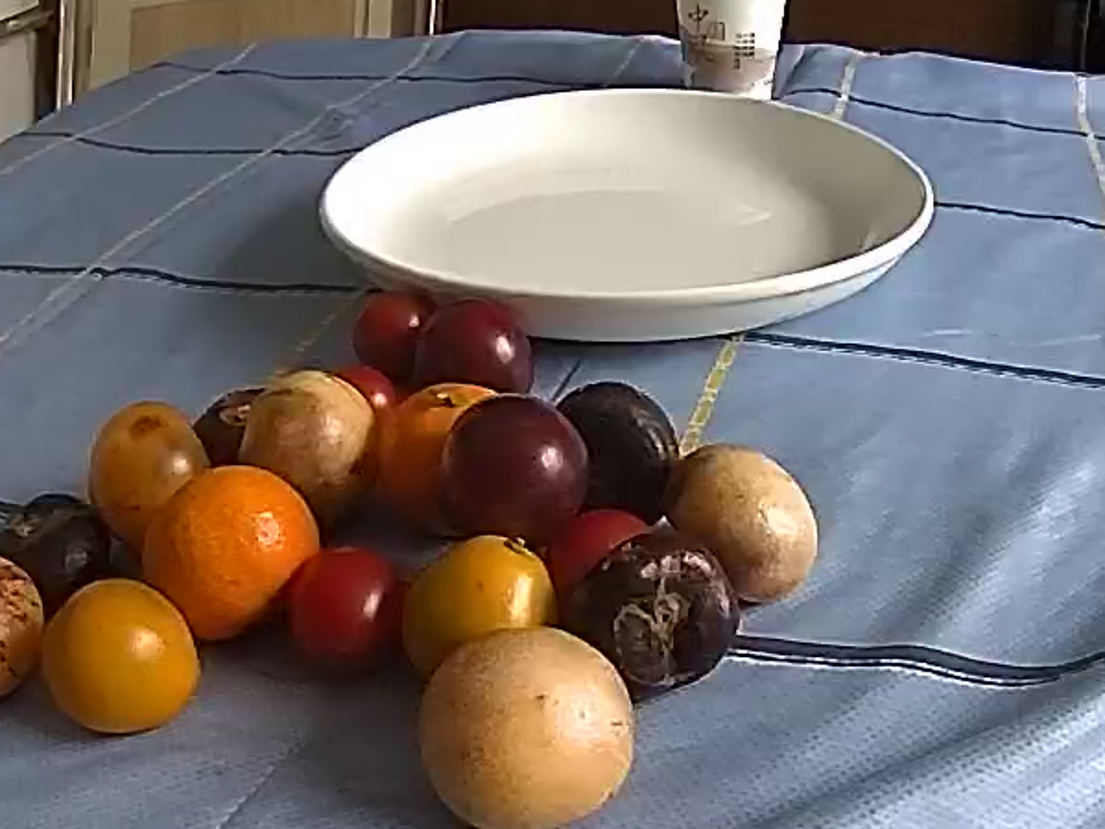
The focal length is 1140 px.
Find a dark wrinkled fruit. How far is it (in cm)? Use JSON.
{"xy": [653, 604], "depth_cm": 26.3}
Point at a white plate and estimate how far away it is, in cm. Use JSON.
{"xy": [613, 213], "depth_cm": 50.6}
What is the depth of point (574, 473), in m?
0.282
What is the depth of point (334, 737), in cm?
26.2
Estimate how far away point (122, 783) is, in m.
0.244
